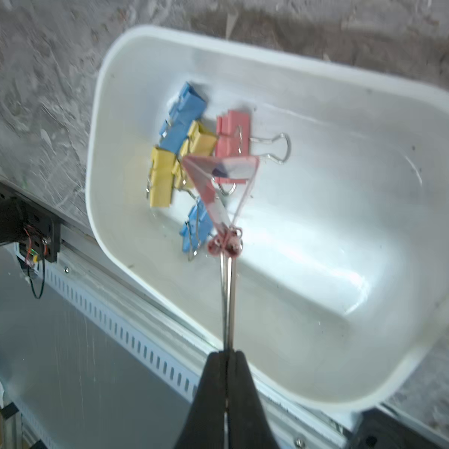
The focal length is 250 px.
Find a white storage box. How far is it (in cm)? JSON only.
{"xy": [375, 223], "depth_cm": 16.9}
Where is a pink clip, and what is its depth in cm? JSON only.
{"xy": [233, 124], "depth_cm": 19.6}
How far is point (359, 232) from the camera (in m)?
0.175
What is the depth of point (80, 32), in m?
0.284
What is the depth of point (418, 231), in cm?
15.7
